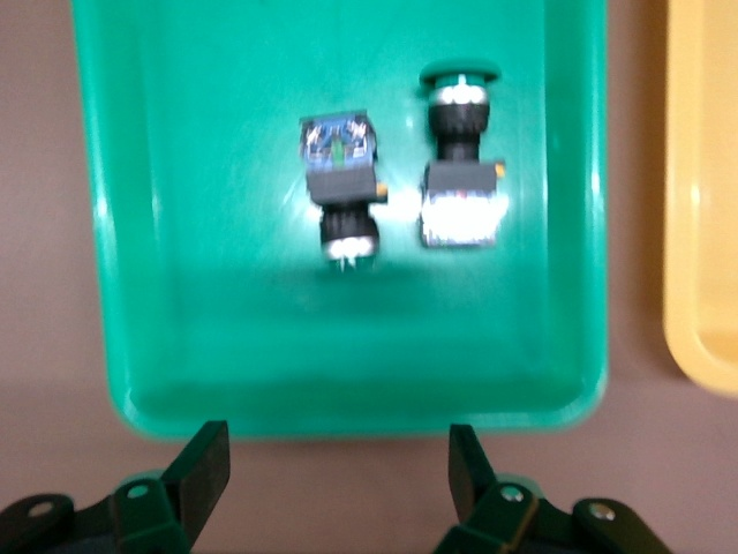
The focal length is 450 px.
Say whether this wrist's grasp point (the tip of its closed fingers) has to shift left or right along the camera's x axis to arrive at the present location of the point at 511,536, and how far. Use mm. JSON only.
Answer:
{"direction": "right", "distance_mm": 40}

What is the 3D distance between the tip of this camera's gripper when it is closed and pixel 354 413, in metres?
0.07

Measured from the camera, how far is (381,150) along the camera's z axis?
0.24m

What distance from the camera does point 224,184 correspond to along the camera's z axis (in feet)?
0.79

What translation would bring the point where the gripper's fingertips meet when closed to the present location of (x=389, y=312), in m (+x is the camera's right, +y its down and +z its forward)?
(0.020, -0.042, 0.080)

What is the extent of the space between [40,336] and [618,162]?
33.2 cm

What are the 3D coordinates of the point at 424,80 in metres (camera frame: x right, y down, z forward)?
(0.026, -0.097, 0.217)

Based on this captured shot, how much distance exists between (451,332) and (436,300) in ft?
0.06

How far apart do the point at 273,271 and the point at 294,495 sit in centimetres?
12.9

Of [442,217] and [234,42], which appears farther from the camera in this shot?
[234,42]

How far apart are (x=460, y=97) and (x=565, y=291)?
11.0cm

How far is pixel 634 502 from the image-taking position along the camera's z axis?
24.7cm

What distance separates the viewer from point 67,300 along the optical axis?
25.1 cm

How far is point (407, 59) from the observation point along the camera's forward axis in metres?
0.23

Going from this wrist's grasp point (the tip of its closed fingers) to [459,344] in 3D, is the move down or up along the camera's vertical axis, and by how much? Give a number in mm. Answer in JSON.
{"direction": "up", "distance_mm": 24}

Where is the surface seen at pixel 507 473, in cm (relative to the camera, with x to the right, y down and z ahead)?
(7.6, 10.9, 24.9)

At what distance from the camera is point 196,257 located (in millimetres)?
245

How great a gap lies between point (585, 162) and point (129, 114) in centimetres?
23.0

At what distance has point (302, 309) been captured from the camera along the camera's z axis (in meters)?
0.24

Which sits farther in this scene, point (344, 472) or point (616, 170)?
point (344, 472)

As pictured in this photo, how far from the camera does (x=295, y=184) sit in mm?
240

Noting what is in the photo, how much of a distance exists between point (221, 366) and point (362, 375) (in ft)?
0.26

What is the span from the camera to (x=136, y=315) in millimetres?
234

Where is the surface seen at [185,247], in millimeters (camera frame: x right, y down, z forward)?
(-103, -17, 245)

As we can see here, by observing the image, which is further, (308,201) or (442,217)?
(308,201)
